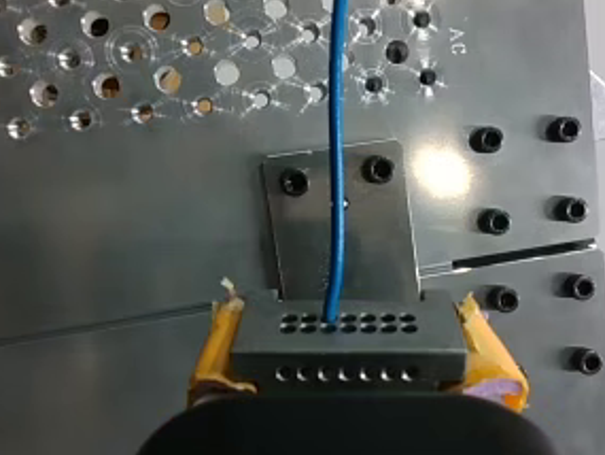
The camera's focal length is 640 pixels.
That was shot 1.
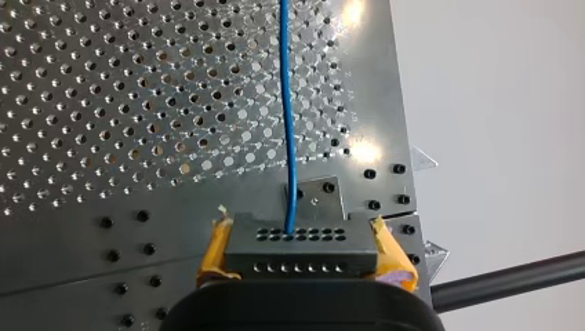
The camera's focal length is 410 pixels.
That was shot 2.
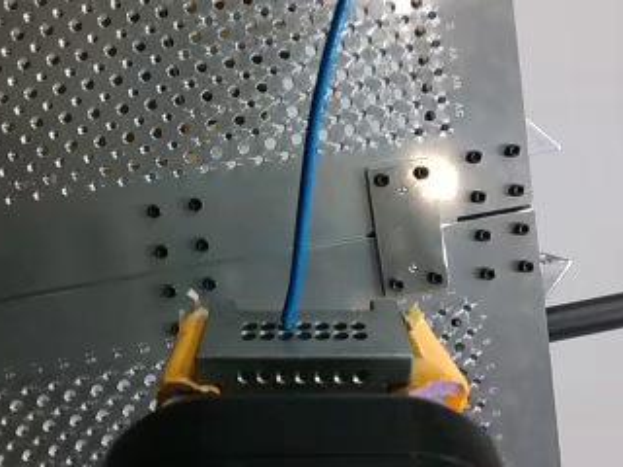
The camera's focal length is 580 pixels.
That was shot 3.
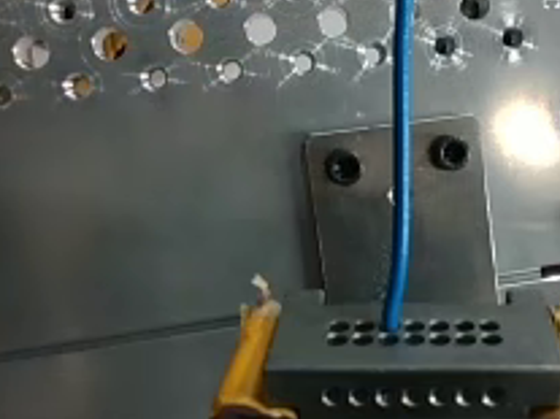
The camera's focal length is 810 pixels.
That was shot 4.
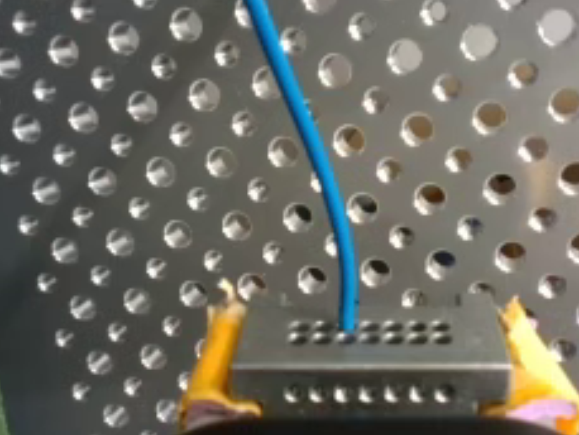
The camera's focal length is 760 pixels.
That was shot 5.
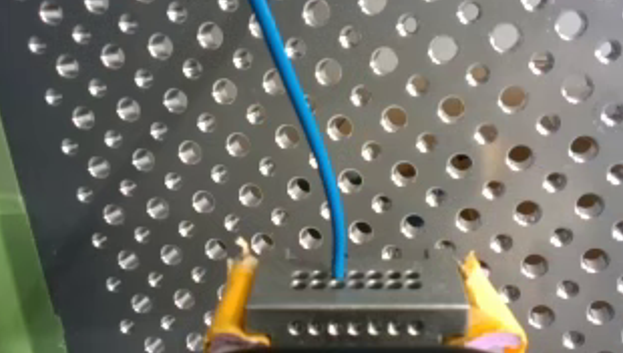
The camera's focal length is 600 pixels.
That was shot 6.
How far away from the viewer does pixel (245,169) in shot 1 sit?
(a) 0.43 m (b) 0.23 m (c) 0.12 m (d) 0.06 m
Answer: (b) 0.23 m
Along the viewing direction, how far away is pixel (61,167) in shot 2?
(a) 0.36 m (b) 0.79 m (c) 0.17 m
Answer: (a) 0.36 m
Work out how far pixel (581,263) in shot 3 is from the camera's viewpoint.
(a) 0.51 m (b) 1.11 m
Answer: (a) 0.51 m
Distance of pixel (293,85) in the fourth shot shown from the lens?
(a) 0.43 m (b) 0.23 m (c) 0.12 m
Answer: (b) 0.23 m
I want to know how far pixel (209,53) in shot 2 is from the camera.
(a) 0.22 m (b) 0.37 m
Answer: (b) 0.37 m
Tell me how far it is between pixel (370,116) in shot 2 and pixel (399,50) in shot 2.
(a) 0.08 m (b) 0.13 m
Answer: (a) 0.08 m
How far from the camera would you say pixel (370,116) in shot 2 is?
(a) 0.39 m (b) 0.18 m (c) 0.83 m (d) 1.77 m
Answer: (a) 0.39 m
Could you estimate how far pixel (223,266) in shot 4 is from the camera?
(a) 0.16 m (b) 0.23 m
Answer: (b) 0.23 m
